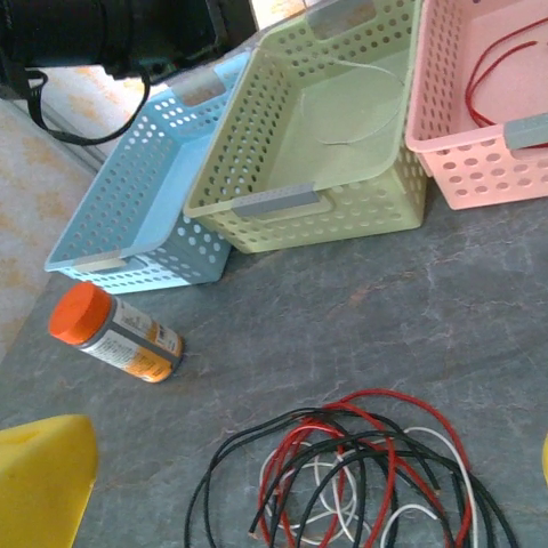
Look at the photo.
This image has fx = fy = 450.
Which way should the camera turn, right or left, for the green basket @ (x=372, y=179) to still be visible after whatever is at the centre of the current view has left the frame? Right.
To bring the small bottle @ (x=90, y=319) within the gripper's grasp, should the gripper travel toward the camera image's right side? No.
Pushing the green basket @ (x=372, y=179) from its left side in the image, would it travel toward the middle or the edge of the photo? The edge.
